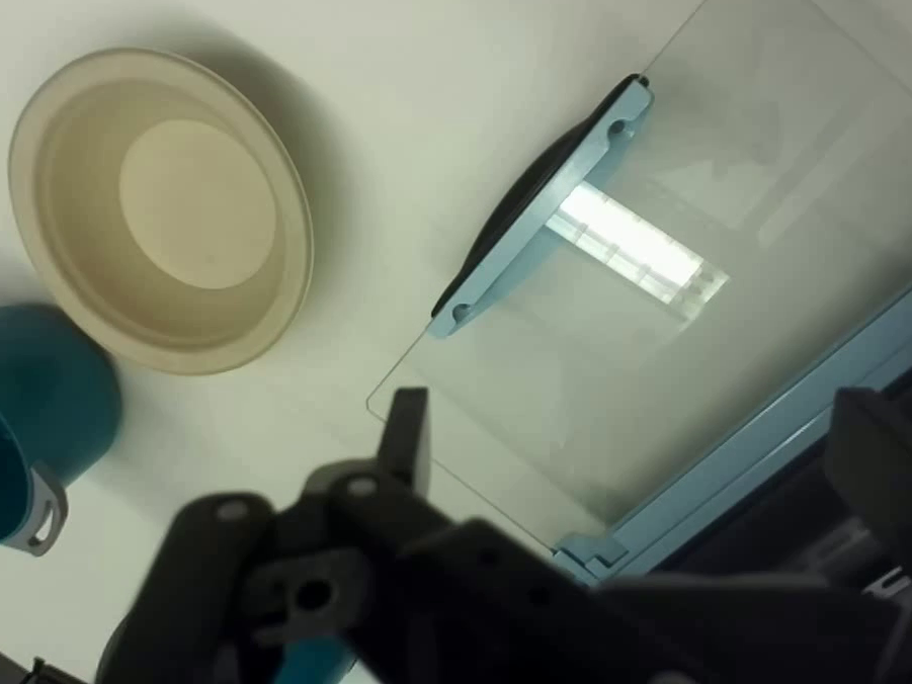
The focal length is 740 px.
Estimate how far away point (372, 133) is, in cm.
35.2
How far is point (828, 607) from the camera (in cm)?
9.2
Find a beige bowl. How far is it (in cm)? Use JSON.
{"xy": [197, 203], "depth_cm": 38.7}
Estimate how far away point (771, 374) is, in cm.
35.4
